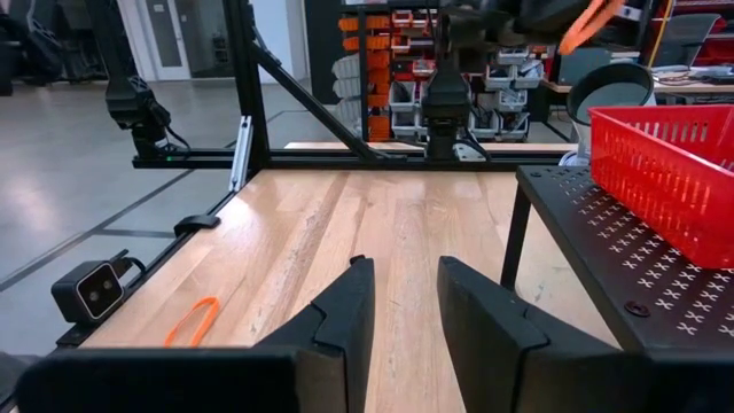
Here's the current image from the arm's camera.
Query: Say how far the spot at pixel (30, 173) is from the spot at pixel (559, 166). Give it in cm.
Result: about 422 centimeters
Query: When you look at this picture and think about how far things are from the camera, which would you say is nearer, the spot at pixel (30, 173) or the spot at pixel (457, 134)?
Result: the spot at pixel (457, 134)
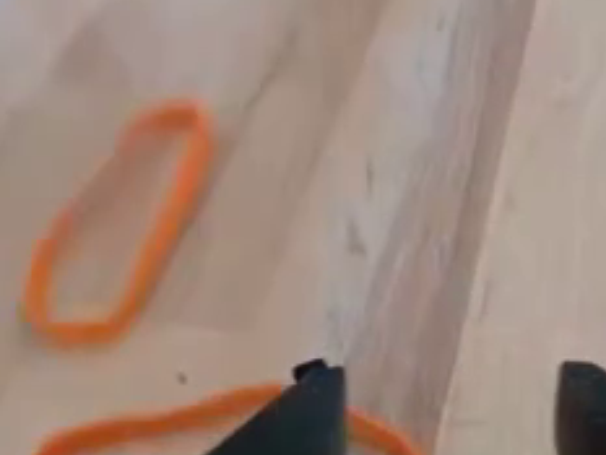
Query: Say how far the spot at pixel (394, 185) is from the spot at pixel (243, 295). Give it in cm.
Result: about 5 centimeters
Query: When you look at this picture and think about how far things are from the camera, which would you say is nearer, the spot at pixel (180, 414) or the spot at pixel (430, 162)?
Result: the spot at pixel (180, 414)
